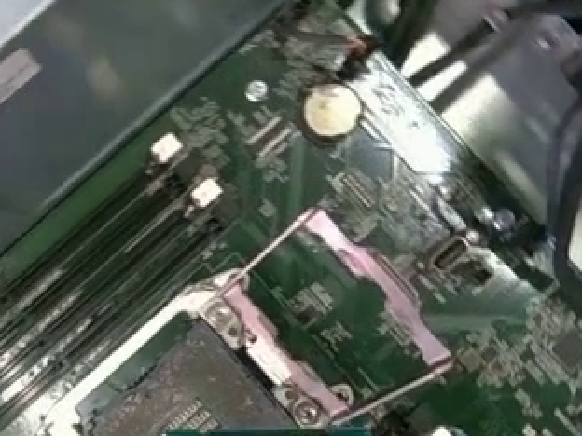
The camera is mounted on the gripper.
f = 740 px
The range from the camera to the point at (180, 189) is 26.0 cm.
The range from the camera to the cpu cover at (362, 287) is 27.0 cm.
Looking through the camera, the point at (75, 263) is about 25.6 cm away.
